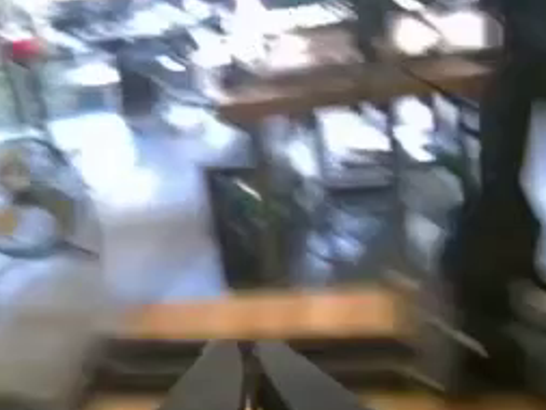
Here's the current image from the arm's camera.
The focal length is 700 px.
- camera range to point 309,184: 9 ft
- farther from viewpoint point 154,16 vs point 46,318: point 154,16
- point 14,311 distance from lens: 9 ft
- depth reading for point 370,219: 9 ft
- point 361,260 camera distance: 8 ft
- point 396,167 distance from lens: 9 ft
